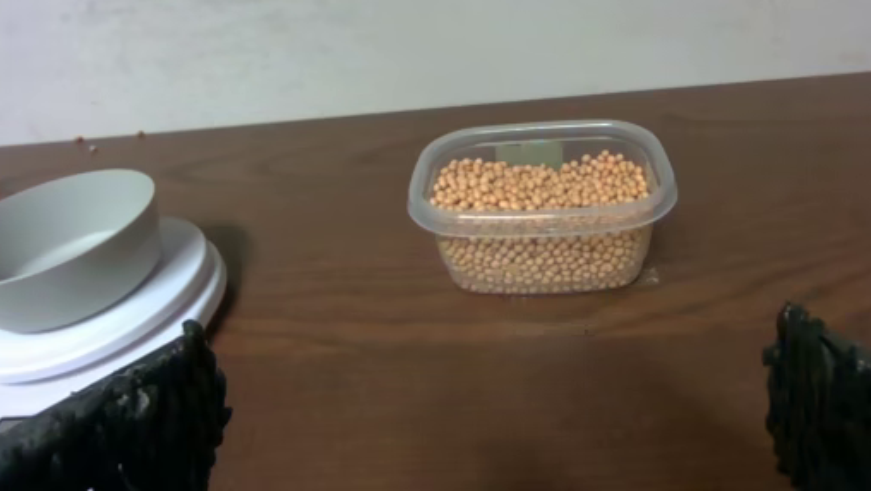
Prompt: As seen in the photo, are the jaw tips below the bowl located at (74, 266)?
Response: yes

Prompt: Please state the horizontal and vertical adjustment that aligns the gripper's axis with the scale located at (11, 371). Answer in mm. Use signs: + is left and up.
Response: 251, -143

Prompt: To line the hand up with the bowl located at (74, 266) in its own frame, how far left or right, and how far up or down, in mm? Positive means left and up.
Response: 217, -92

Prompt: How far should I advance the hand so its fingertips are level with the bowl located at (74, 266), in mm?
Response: 172

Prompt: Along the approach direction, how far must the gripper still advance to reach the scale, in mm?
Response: 149

